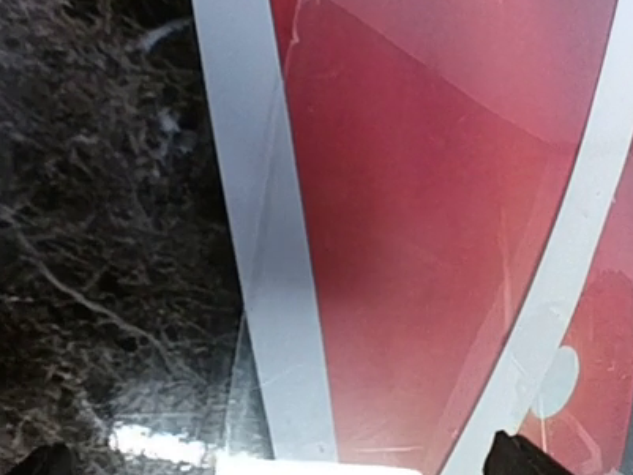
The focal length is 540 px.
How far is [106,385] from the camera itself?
0.11 meters

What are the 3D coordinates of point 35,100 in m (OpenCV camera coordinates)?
(-0.057, -0.027, 0.097)

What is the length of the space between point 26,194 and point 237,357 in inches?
2.36

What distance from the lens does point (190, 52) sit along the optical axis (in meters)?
0.11

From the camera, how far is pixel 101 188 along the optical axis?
0.11 metres

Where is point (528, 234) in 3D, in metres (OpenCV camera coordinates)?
(0.061, 0.000, 0.150)

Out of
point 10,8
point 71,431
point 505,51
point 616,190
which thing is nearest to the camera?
point 10,8

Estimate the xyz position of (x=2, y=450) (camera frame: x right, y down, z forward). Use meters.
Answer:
(-0.073, 0.052, 0.107)

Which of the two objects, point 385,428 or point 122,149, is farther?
point 385,428

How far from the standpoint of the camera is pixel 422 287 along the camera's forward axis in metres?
0.14

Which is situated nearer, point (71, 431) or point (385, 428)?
point (71, 431)

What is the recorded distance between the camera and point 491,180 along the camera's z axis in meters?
0.14

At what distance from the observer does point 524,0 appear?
0.14 metres

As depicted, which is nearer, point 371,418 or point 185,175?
point 185,175

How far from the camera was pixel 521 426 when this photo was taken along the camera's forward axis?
16.6 centimetres

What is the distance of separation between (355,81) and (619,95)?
10.0 centimetres

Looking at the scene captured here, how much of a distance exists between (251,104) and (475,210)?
6.6cm

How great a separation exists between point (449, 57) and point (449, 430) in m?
0.10

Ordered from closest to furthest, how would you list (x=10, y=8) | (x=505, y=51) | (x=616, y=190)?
(x=10, y=8) → (x=505, y=51) → (x=616, y=190)

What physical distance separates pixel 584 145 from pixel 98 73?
13.9 cm

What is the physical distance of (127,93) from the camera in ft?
0.34

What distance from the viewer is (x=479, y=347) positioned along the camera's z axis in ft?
0.49

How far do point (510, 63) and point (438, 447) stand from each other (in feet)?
0.37
